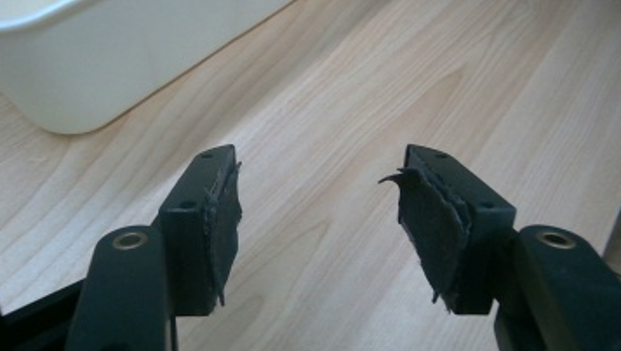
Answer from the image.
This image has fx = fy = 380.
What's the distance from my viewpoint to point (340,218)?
About 19.1 centimeters from the camera.
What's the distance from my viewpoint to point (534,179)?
About 22.3 centimeters from the camera.
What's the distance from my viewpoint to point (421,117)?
About 22.9 centimeters from the camera.
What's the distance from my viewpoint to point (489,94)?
About 24.7 centimeters from the camera.
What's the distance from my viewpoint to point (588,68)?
About 27.5 centimeters from the camera.
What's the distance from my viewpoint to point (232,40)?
About 22.9 centimeters from the camera.
